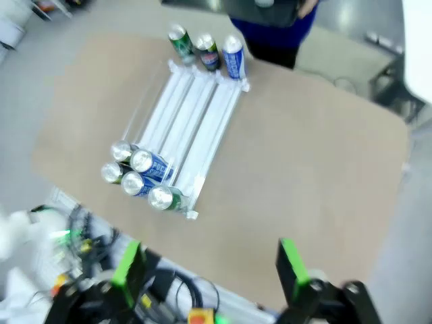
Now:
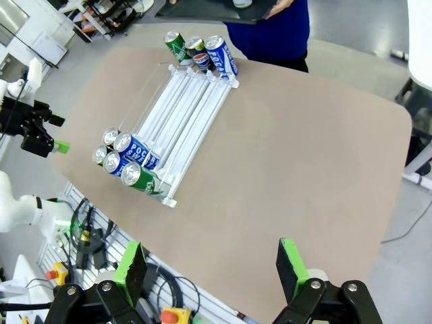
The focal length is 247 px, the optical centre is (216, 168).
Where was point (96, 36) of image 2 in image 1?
[55, 13]
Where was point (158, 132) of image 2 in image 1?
[166, 138]
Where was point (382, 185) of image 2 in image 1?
[383, 190]
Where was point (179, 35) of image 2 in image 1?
[185, 31]
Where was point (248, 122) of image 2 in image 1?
[264, 130]
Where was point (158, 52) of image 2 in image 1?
[150, 44]
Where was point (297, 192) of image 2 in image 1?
[314, 198]
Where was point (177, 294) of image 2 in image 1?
[196, 295]
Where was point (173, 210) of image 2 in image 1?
[195, 222]
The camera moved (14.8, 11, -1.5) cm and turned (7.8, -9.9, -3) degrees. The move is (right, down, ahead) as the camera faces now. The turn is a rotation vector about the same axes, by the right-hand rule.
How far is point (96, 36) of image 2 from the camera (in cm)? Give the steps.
Match in image 1: (55, 13)
Lens distortion: too large to triangulate
Depth by eye ≈ 291.4 cm
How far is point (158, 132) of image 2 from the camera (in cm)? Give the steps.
Match in image 1: (166, 138)
Lens distortion: small
Without the rotation = (166, 138) rotated by (-7.8, 9.9, 3) degrees = (210, 171)
Disparity in x = 210 − 158 = 52 px
Pixels from centre = 210 − 216 = -6 px
Depth = (focal length × move right − pixels from centre × move ahead) ÷ disparity = (247 × 14.8 − (-6) × (-1.5)) ÷ 52 = (3655.6 − 9) ÷ 52 = 3646.6 ÷ 52 = 70.1 cm
